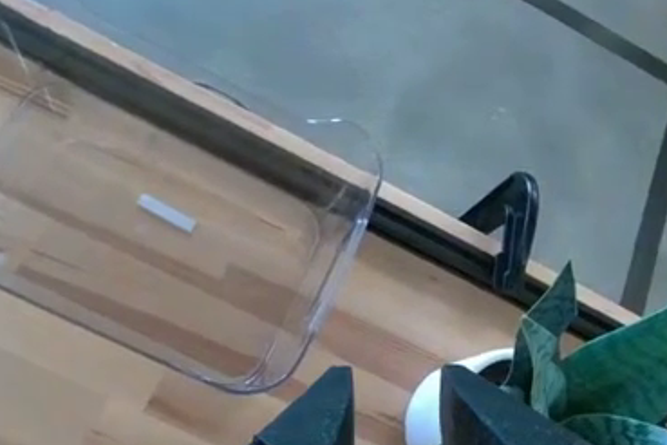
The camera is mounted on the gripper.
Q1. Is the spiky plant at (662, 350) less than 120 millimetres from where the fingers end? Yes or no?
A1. No.

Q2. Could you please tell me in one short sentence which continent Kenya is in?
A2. Kenya is in Africa.

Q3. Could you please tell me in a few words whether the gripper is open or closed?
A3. It is open.

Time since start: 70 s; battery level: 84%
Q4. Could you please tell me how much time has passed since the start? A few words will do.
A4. 70 seconds

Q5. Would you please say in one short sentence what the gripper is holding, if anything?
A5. The gripper isn't holding anything.

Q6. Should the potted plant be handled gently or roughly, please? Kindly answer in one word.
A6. Gently

